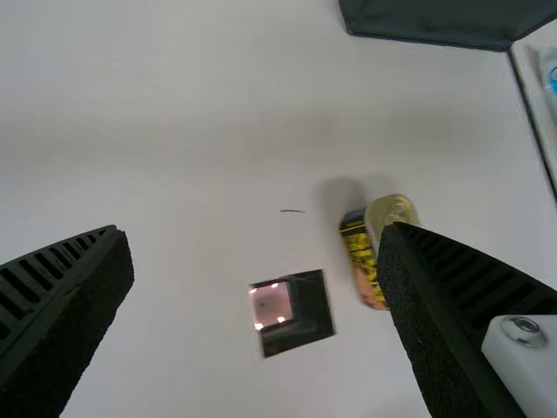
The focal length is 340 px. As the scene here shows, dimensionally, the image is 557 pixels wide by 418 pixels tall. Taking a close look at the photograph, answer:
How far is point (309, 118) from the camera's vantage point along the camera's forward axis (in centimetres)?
34.1

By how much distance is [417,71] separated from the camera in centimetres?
41.9

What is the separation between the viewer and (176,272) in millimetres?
262

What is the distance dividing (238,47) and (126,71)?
0.108 m

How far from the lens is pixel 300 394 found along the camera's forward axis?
0.278m

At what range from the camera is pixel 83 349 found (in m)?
0.085

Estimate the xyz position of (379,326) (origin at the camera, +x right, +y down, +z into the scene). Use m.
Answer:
(0.096, 0.116, 0.321)

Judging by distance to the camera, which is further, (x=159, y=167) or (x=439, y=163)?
(x=439, y=163)

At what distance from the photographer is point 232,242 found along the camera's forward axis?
284 millimetres

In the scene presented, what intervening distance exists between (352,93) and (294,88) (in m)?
0.070

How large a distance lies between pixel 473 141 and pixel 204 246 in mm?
367

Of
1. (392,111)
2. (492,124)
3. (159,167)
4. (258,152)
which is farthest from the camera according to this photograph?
(492,124)

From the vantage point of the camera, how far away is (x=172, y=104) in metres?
0.290

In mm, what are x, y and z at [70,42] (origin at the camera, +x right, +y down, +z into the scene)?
(-166, -129, 268)

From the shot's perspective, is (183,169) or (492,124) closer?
(183,169)

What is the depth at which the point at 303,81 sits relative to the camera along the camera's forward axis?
0.348 metres

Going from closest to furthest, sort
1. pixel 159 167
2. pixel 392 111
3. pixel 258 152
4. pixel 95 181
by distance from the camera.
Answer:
pixel 95 181 < pixel 159 167 < pixel 258 152 < pixel 392 111

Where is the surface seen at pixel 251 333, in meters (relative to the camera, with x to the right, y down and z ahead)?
(-0.022, 0.105, 0.274)

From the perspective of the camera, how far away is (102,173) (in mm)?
257

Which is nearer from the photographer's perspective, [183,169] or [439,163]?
[183,169]

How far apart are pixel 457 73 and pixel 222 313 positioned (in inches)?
16.68

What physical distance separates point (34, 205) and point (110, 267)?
0.183 meters

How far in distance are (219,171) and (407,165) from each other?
21.3 cm
